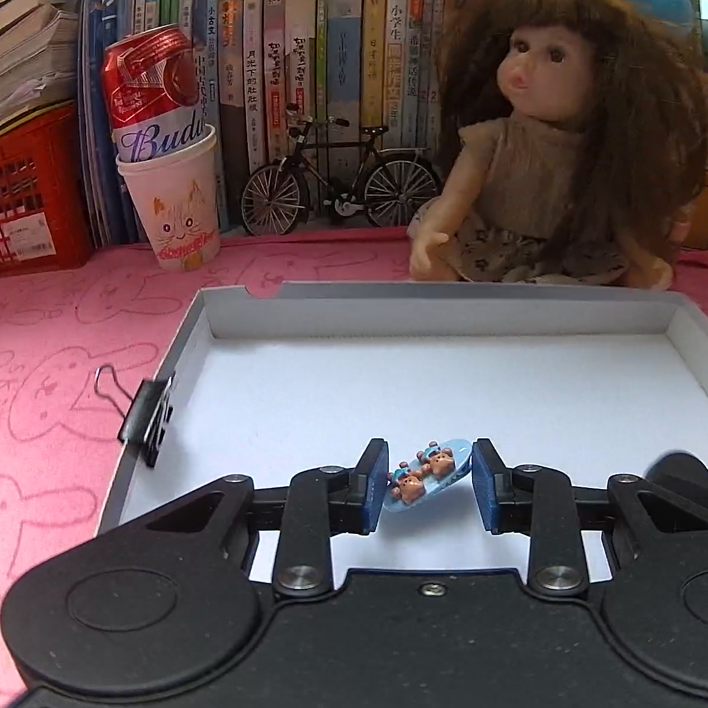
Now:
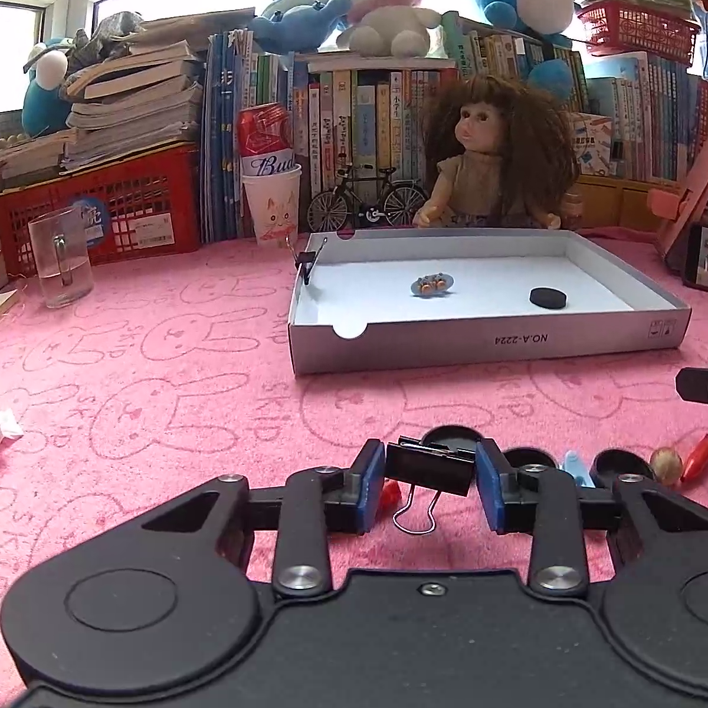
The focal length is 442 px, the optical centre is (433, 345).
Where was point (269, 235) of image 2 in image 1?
[166, 253]
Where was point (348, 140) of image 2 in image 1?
[310, 77]
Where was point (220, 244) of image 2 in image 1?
[115, 255]
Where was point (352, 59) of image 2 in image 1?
out of view
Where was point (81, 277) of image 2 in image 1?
out of view
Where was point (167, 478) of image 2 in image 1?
out of view
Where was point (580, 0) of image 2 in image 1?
out of view
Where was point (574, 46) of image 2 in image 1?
out of view
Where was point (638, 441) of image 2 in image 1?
out of view
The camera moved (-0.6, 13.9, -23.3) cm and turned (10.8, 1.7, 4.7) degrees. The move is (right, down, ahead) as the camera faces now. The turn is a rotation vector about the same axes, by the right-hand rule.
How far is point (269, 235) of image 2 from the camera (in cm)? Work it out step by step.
Same point in image 1: (166, 253)
Lens distortion: too large to triangulate
Depth by eye: about 51.6 cm
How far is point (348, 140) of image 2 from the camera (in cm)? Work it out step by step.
Same point in image 1: (310, 77)
Lens distortion: too large to triangulate
Depth by eye: about 56.6 cm
